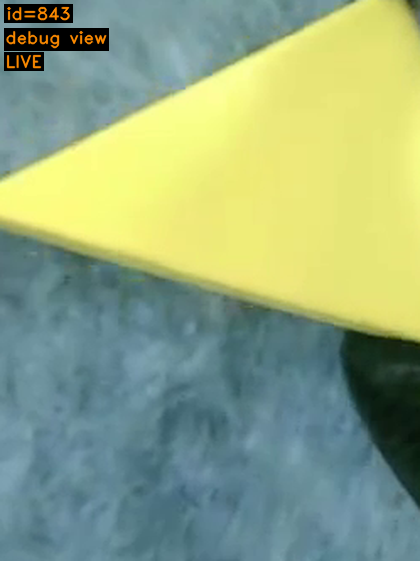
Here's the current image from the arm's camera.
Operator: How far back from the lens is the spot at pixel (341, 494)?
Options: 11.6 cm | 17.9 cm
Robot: 11.6 cm
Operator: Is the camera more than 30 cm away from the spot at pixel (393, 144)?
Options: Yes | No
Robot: No
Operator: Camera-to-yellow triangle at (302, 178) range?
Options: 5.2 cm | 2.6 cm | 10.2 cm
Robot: 10.2 cm
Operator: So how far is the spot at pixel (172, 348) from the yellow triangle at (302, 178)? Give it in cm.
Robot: 2.9 cm.
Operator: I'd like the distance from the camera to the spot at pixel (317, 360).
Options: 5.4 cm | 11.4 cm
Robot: 11.4 cm
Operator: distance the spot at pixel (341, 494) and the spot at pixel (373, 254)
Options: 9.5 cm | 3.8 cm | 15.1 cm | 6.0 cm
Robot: 3.8 cm
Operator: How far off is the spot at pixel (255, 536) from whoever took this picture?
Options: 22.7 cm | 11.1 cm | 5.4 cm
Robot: 11.1 cm
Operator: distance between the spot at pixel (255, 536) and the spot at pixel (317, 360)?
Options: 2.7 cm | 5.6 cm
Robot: 2.7 cm
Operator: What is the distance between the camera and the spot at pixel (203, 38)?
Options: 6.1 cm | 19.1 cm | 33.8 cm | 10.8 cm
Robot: 10.8 cm
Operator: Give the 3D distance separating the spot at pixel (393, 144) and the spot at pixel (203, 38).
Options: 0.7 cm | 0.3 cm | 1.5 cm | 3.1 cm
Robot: 3.1 cm
